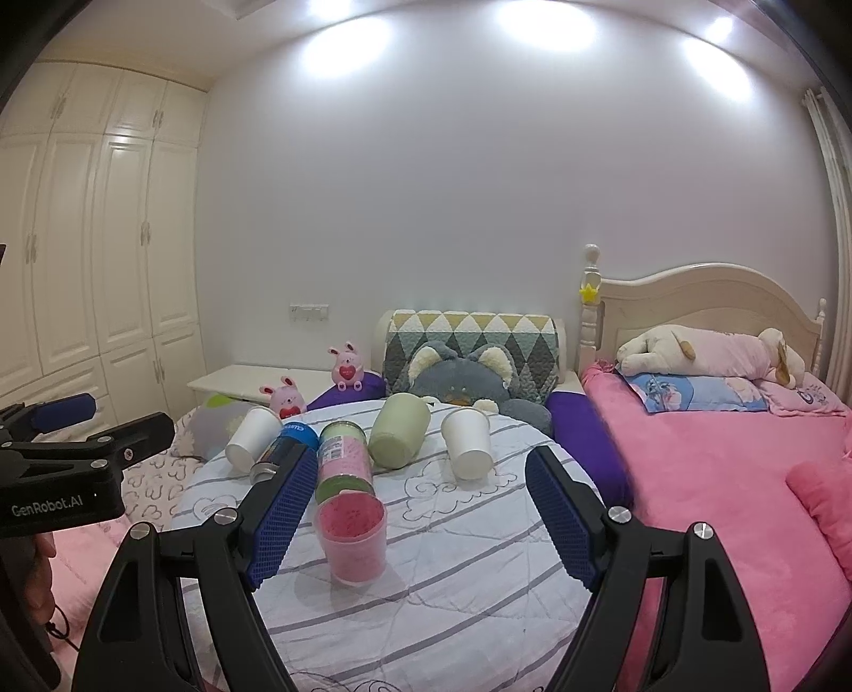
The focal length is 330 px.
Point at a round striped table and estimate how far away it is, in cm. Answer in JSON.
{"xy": [453, 586], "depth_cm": 24.3}
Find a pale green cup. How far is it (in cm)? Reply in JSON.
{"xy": [400, 437], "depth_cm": 42.3}
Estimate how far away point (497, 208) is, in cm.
119.5
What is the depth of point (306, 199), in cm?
140.3
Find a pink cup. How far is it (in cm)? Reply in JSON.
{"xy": [353, 538], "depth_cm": 23.3}
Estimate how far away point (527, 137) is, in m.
1.063
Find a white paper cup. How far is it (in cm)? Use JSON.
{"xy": [252, 439], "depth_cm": 40.6}
